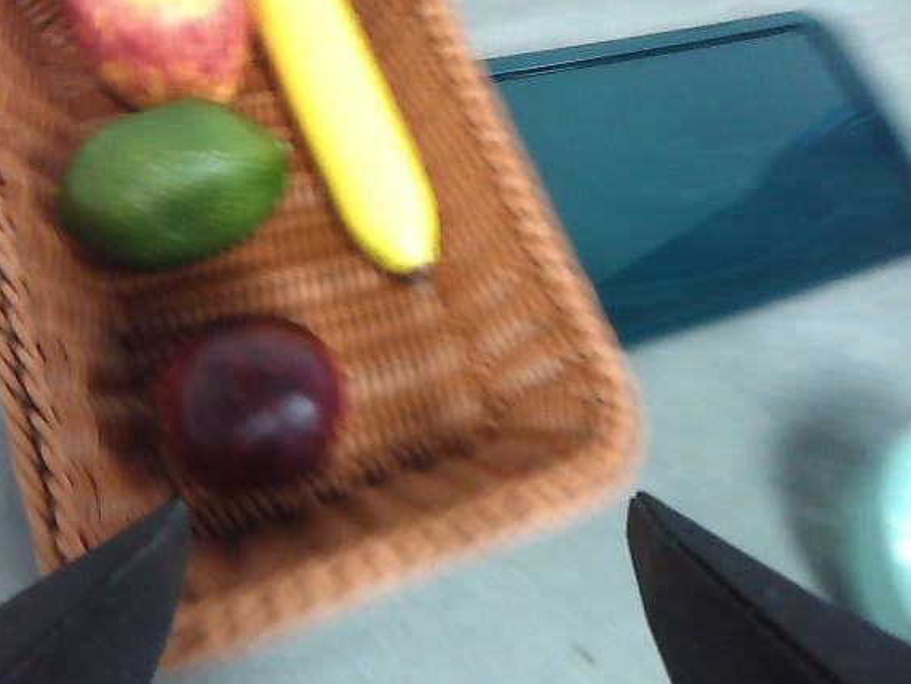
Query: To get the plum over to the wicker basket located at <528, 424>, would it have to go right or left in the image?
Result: Right
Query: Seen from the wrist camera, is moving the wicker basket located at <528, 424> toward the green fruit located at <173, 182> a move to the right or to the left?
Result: Left
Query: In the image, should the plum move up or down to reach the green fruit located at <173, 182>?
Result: Up
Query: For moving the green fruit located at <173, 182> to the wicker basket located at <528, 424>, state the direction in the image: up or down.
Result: Down
